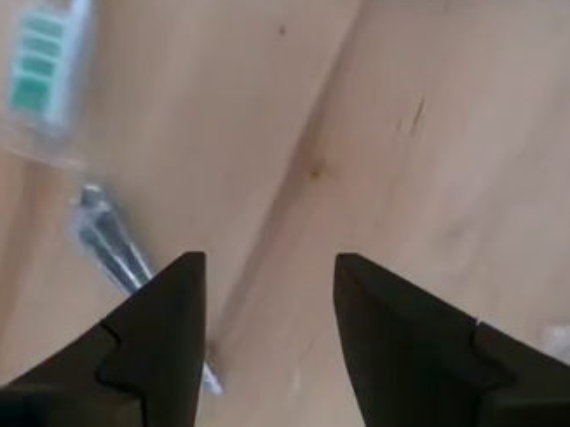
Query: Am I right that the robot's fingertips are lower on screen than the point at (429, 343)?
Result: No.
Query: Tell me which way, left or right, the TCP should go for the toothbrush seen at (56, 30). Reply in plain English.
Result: With respect to the fingers, the toothbrush seen at (56, 30) is located on the left.
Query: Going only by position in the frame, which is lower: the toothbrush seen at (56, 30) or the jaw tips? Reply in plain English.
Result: In the frame, the jaw tips appear lower than the toothbrush seen at (56, 30).
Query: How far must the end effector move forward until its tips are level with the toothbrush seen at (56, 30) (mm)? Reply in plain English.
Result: Looking down the gripper's axis, the fingertips are behind the toothbrush seen at (56, 30) by 71 mm.
